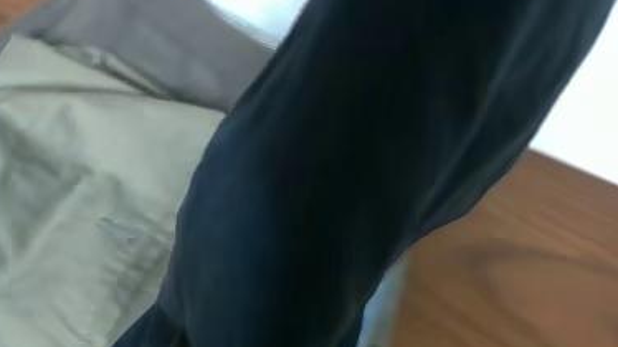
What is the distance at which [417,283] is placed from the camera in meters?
0.362

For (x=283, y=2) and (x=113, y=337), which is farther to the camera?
(x=283, y=2)

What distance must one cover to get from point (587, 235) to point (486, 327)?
101mm

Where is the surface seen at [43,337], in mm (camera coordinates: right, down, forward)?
(-136, 85, 259)

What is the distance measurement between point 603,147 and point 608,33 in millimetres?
105

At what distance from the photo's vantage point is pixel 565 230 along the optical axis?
393 millimetres

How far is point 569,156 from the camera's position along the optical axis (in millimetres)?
399

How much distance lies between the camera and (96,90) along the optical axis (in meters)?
0.300

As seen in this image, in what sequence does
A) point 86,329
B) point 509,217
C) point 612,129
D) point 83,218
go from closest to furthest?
point 86,329 < point 83,218 < point 612,129 < point 509,217

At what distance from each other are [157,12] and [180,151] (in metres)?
0.130

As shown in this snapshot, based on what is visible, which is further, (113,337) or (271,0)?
(271,0)

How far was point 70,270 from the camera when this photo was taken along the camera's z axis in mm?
272

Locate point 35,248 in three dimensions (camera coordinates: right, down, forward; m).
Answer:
(-0.149, 0.041, 0.274)

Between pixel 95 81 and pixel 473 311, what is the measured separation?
0.910 feet

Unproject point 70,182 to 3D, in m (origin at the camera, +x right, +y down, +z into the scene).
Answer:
(-0.135, 0.005, 0.287)

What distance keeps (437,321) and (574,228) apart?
0.120 meters

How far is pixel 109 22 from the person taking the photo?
35.8 centimetres

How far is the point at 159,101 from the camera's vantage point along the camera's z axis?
0.988 feet

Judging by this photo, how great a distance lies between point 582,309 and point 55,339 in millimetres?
322

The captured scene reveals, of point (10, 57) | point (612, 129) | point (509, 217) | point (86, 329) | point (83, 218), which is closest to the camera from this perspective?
point (86, 329)

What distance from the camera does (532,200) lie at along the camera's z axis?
1.305 feet

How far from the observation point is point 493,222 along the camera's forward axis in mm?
387

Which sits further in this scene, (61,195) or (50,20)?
(50,20)
